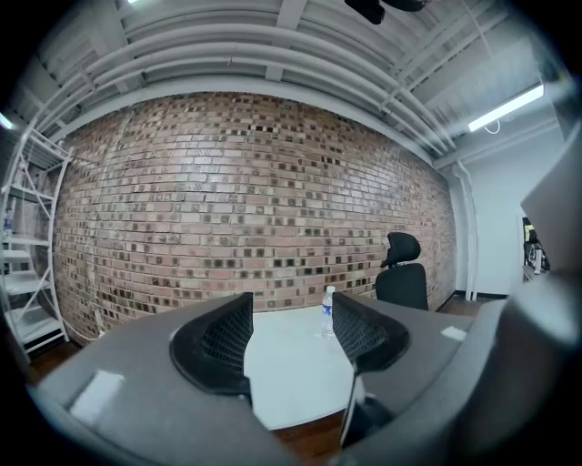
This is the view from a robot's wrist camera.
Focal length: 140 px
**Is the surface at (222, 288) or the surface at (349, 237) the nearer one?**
surface at (222, 288)

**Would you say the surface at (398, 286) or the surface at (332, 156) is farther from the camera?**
surface at (332, 156)

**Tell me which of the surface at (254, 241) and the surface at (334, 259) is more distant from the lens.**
surface at (334, 259)

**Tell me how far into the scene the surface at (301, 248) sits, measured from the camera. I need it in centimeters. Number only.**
79.3

